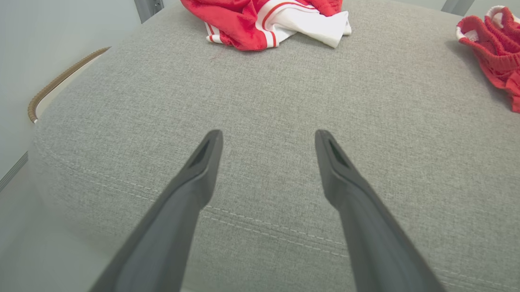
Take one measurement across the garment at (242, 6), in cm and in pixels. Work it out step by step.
Physical size ≈ 20.5 cm
Opposite edges: (184, 6), (340, 6)
Size in the image = 340 − 184 = 156 px
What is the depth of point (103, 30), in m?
0.623
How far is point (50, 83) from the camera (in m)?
0.493
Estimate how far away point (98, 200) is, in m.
0.194
